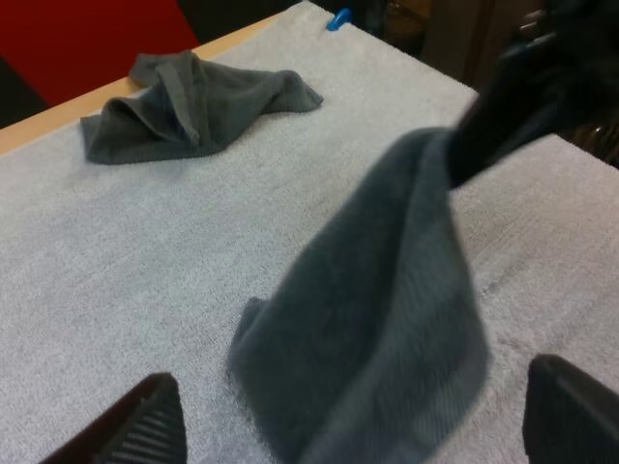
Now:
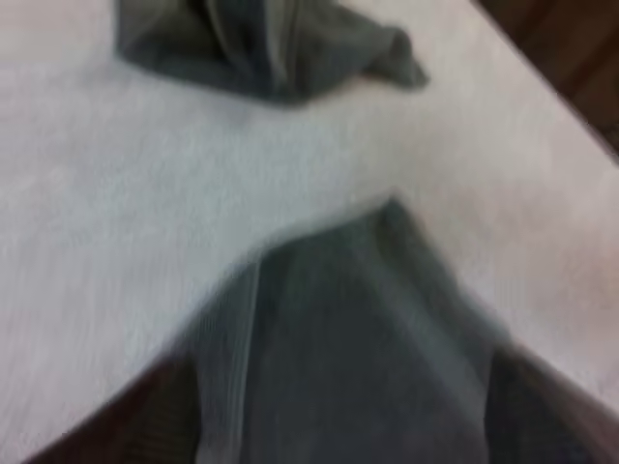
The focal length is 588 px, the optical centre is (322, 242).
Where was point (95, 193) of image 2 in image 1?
[85, 247]
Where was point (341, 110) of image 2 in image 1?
[254, 144]
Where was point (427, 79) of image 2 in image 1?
[321, 100]
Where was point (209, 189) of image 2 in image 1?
[160, 224]
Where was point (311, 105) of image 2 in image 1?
[230, 148]
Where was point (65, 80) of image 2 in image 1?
[57, 186]
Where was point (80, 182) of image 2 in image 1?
[75, 243]
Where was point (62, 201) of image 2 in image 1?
[65, 257]
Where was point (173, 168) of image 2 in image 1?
[134, 218]
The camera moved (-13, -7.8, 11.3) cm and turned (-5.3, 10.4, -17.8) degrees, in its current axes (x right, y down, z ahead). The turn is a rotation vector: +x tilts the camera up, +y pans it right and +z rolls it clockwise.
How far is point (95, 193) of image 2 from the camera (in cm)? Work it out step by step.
In image 1: (85, 247)
Lens distortion: small
With the camera's turn undone = (85, 247) rotated by (5.3, -10.4, 17.8) degrees = (-32, 93)
Shift in x = -32 - 95 = -127 px
Pixels from centre = -32 - 322 = -354 px
Depth = (focal length * move right - pixels from centre * move ahead) / shift = (588 * (-13) - (-354) * 11.3) / (-127) = (-7644 - (-4000.2)) / (-127) = -3643.8 / (-127) = 28.7 cm
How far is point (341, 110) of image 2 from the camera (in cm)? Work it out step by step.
In image 1: (254, 144)
Lens distortion: small
With the camera's turn undone = (254, 144) rotated by (5.3, -10.4, 17.8) degrees = (186, 49)
Shift in x = 186 - 341 = -155 px
Pixels from centre = 186 - 322 = -136 px
Depth = (focal length * move right - pixels from centre * move ahead) / shift = (588 * (-13) - (-136) * 11.3) / (-155) = (-7644 - (-1536.8)) / (-155) = -6107.2 / (-155) = 39.4 cm
